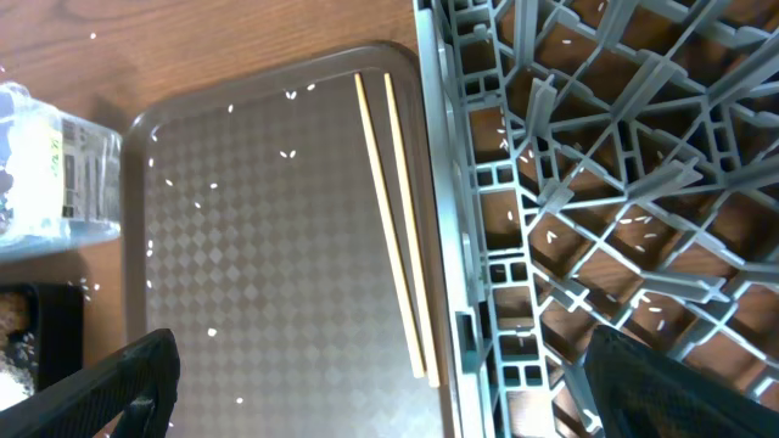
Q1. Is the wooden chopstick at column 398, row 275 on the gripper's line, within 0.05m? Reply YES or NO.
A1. NO

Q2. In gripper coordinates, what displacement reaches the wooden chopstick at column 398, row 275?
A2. right: 0.008m / down: 0.090m / forward: 0.177m

